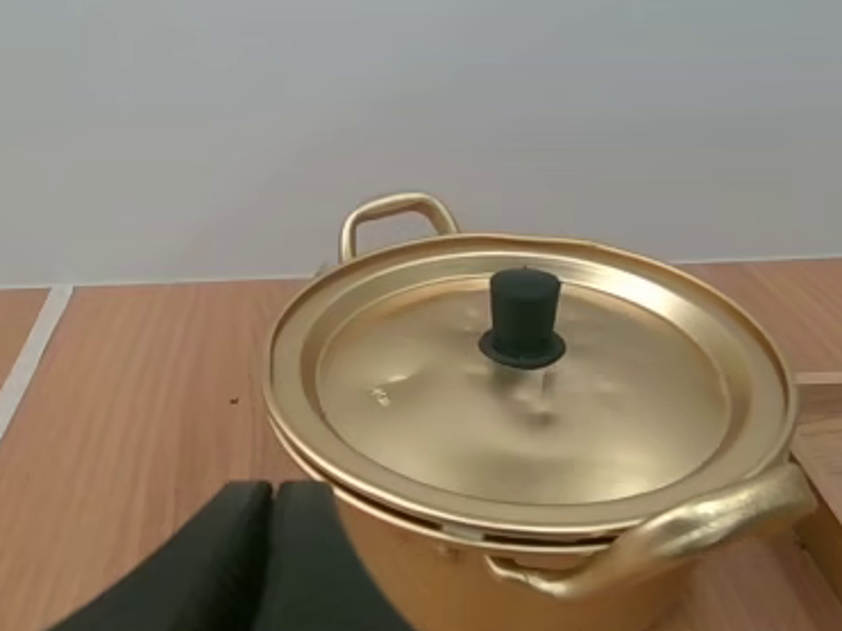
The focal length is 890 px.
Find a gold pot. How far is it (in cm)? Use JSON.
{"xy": [541, 421], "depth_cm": 25.7}
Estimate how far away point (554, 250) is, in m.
0.354
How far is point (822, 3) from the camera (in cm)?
43.5
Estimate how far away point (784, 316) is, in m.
0.449
